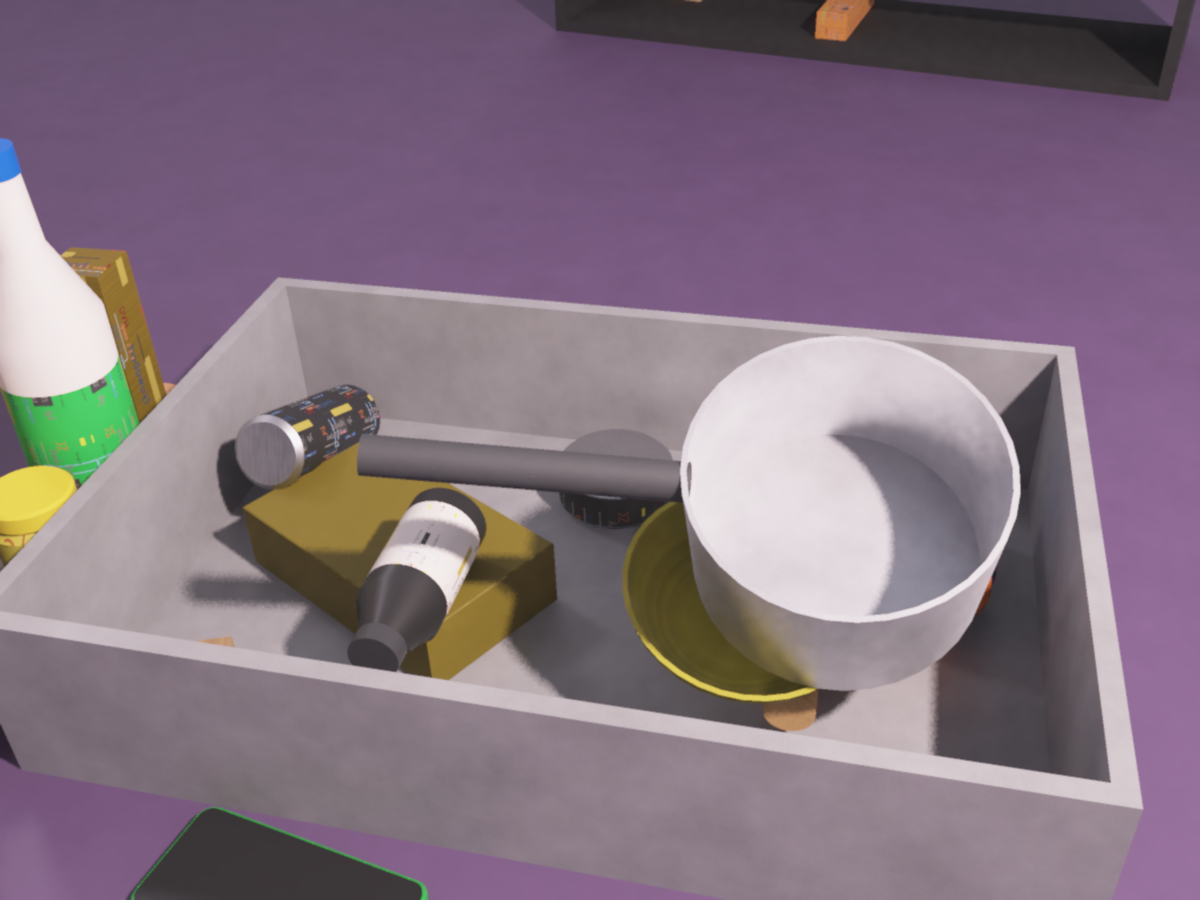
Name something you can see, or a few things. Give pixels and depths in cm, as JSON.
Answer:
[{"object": "bottle", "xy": [416, 578], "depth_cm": 70.1}, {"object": "pot", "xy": [805, 504], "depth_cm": 72.4}]

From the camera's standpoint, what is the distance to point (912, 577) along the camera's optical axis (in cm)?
69.2

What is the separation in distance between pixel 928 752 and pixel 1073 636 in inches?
4.27

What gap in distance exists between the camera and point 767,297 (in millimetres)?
1173

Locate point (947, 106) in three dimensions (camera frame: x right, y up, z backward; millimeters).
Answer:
(442, 437, -1567)

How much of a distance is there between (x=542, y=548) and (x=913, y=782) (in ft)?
1.02

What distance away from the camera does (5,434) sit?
3.352 ft

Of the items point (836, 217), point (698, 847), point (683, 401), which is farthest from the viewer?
point (836, 217)

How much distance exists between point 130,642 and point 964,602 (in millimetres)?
427

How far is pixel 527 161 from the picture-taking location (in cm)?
146.2

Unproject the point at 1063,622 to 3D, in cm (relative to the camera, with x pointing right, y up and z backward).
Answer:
(26.7, -10.0, -71.1)

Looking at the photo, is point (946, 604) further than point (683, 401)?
No

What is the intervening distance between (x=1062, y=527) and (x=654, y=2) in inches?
55.36

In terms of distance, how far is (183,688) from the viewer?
648 millimetres

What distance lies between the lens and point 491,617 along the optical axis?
783mm

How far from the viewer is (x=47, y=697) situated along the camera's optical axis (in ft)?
2.24

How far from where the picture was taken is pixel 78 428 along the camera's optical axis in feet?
2.64

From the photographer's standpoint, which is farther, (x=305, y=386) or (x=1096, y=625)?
(x=305, y=386)
